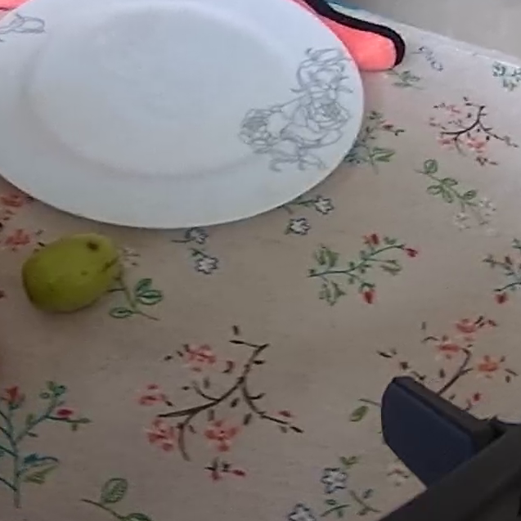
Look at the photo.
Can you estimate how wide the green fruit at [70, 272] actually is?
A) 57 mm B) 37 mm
B
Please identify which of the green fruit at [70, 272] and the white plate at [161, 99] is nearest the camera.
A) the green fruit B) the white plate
A
